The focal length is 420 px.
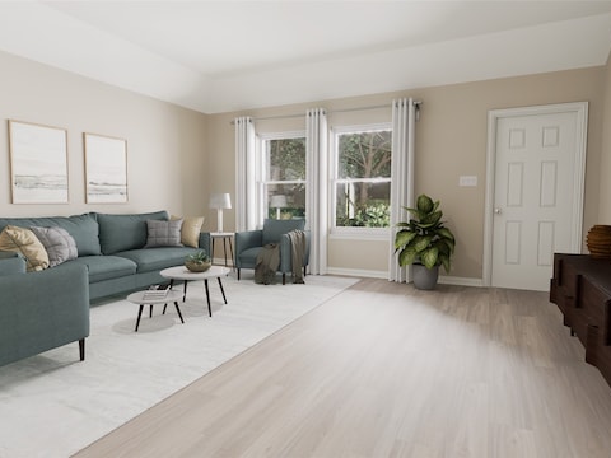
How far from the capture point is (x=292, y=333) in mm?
3712

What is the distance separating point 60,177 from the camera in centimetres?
498

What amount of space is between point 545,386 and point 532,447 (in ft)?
2.72

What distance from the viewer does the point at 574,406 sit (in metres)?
2.50

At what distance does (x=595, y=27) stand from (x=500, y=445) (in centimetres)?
482

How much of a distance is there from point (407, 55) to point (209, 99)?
3392mm

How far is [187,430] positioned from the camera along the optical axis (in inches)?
83.2

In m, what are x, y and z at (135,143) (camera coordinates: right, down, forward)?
(-2.50, -1.26, 6.05)

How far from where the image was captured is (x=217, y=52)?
5617 mm

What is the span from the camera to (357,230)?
21.6 ft

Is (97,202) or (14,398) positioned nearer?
(14,398)

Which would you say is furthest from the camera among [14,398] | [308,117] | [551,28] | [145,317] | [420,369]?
[308,117]

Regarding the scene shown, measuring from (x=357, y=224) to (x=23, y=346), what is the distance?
4918mm

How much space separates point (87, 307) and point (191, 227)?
117 inches

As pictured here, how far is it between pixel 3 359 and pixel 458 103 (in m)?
5.71

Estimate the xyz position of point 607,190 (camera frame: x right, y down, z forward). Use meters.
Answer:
(3.30, -0.43, 4.81)

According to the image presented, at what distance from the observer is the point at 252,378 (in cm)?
277

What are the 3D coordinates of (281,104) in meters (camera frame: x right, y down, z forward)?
(-0.40, -2.03, 6.88)

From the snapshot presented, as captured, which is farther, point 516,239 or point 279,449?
point 516,239

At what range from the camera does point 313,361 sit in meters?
3.09

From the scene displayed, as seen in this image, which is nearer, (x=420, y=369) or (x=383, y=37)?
(x=420, y=369)

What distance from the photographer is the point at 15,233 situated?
12.6 feet

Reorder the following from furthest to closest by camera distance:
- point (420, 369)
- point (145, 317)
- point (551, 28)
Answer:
point (551, 28)
point (145, 317)
point (420, 369)
